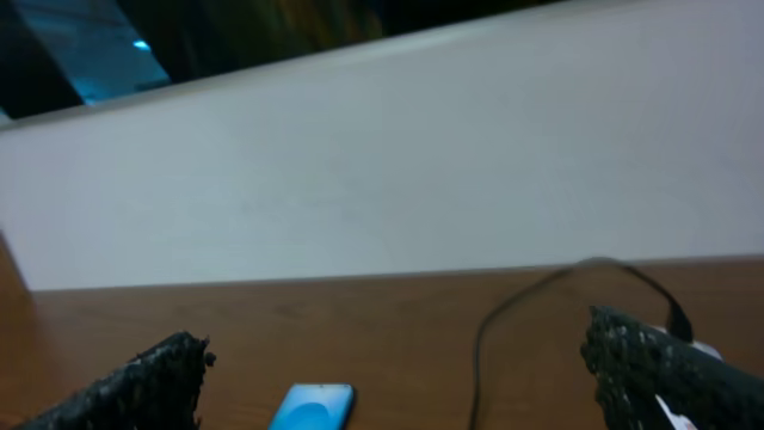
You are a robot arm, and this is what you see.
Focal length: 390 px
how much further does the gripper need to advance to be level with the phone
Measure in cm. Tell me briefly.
Close to 20.0 cm.

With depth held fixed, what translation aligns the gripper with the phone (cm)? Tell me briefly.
Approximately 6.3 cm left and 26.4 cm down.

